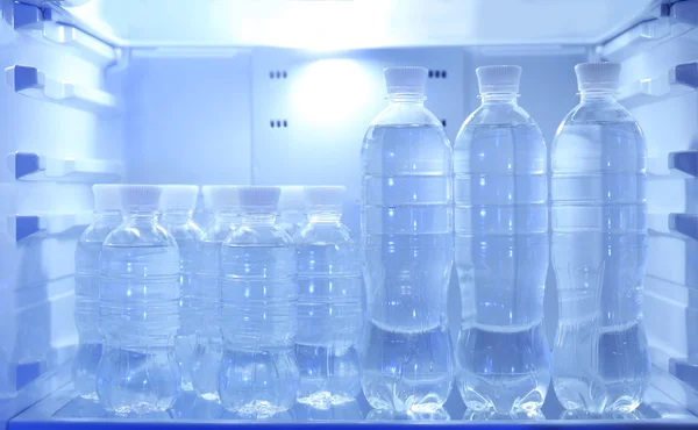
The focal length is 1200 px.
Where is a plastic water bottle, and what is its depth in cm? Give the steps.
Position in the image: (600, 248)
Endpoints: (597, 63), (600, 411)
Span in pixels = sqrt((600 - 597)^2 + (411 - 63)^2) = 348 px
Actual span ≈ 25.3 cm
Distance = focal length * actual span / span in pixels = 1200 * 25.3 / 348 = 87.2 cm
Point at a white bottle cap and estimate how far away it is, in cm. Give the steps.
Position in the image: (498, 79)
Endpoints: (477, 79), (520, 78)
Span in pixels = sqrt((520 - 477)^2 + (79 - 78)^2) = 43 px
Actual span ≈ 3.1 cm
Distance = focal length * actual span / span in pixels = 1200 * 3.1 / 43 = 86.5 cm
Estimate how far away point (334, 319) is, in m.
0.910
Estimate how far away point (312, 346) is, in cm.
89.7
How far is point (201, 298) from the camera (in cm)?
92.3
